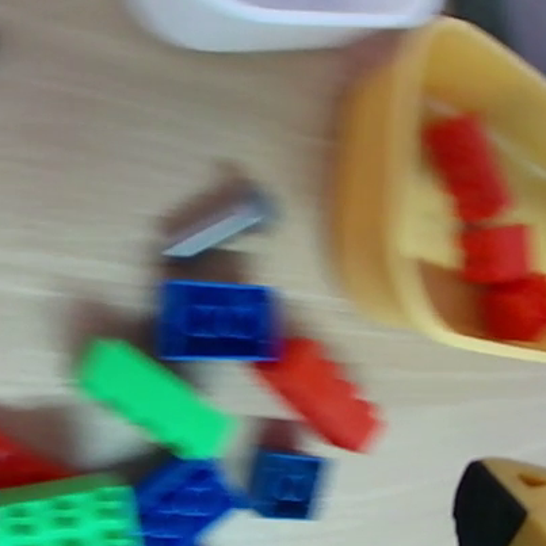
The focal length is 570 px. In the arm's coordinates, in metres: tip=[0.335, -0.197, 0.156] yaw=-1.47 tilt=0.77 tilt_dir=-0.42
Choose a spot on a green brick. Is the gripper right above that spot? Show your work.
Green brick: pixel (122, 378)
Spot straight below the gripper: (66, 388)
Gap right in the picture ≈ 0.015 m
Gap up in the picture ≈ 0.008 m
Picture right, in the arm's axes = (cos(yaw), sin(yaw)) = (cos(-1.47), sin(-1.47)) = (0.101, -0.995)
Picture up, in the arm's axes = (-sin(yaw), cos(yaw)) = (0.995, 0.101)
Move = gap right * picture right + gap up * picture up = 0.015 * (0.101, -0.995) + 0.008 * (0.995, 0.101) = (0.009, -0.014) m
Target = tip + move = (0.335, -0.197) + (0.009, -0.014) = (0.344, -0.211) m
Length of the move = sqrt(0.009^2 + (-0.014)^2) = 0.017 m
Lined up (within 0.02 m)? 0.017 < 0.02, so yes
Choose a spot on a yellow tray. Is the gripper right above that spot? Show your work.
Yellow tray: pixel (393, 221)
Spot straight below the gripper: (66, 388)
Gap right in the picture ≈ 0.116 m
Gap up in the picture ≈ 0.069 m
Picture right, in the arm's axes = (cos(yaw), sin(yaw)) = (cos(-1.47), sin(-1.47)) = (0.101, -0.995)
Picture up, in the arm's axes = (-sin(yaw), cos(yaw)) = (0.995, 0.101)
Move = gap right * picture right + gap up * picture up = 0.116 * (0.101, -0.995) + 0.069 * (0.995, 0.101) = (0.080, -0.108) m
Target = tip + move = (0.335, -0.197) + (0.080, -0.108) = (0.415, -0.305) m
Length of the move = sqrt(0.080^2 + (-0.108)^2) = 0.134 m
Lined up (within 0.02 m)? 0.134 >= 0.02, so no
